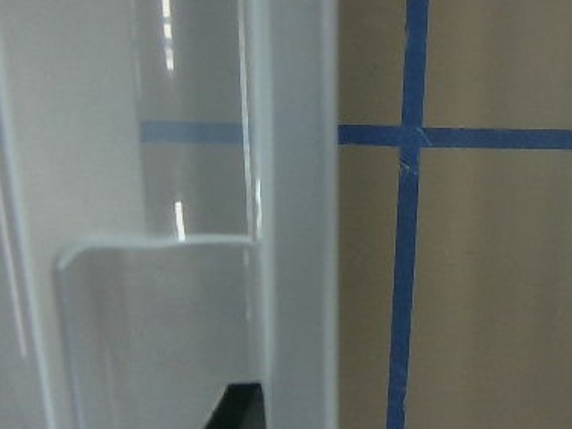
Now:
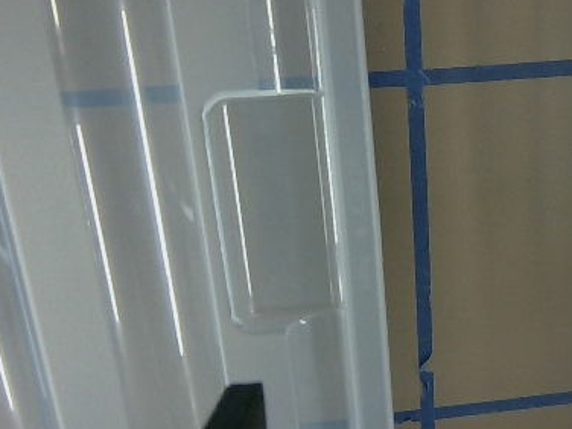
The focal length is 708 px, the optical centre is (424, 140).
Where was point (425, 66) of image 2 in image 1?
[425, 123]
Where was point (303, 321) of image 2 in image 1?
hidden
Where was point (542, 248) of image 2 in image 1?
[547, 353]
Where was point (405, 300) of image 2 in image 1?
[373, 402]
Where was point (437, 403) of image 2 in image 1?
out of view
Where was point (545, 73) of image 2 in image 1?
out of view
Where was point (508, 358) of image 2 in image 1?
out of view
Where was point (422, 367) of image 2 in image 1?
out of view
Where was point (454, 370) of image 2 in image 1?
out of view
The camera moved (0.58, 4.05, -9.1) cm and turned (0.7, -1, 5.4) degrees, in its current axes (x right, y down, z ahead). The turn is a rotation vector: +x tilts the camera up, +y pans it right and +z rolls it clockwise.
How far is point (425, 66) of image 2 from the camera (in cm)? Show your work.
Same point in image 1: (425, 123)
Lens distortion: small
Without the rotation = (425, 123) rotated by (-0.7, 1, -5.4) degrees = (436, 131)
Shift in y = 131 - 66 = 65 px
Pixels from centre = 131 - 140 = -9 px
Depth = (focal length * move down - pixels from centre * move ahead) / shift = (708 * 4.05 - (-9) * (-9.1)) / 65 = (2867.4 - 81.9) / 65 = 2785.5 / 65 = 42.9 cm
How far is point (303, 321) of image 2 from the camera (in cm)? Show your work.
Same point in image 1: hidden, so can't triangulate
Estimated depth ~ 46.2 cm
